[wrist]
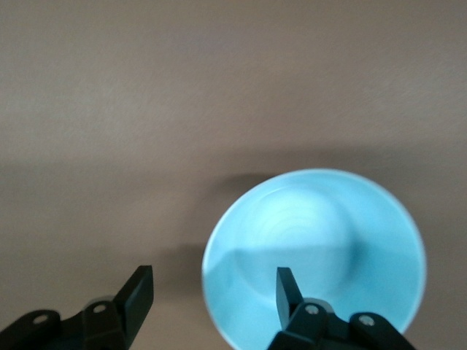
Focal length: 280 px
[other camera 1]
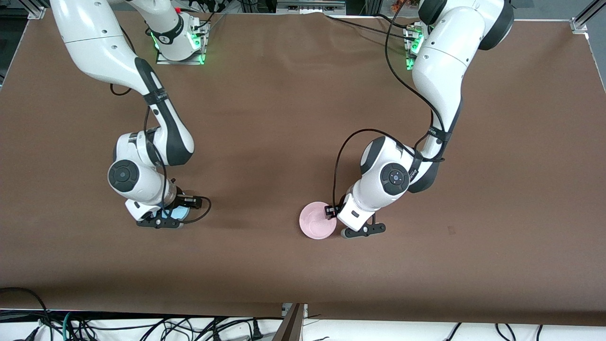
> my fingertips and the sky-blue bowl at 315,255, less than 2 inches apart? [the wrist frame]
No.
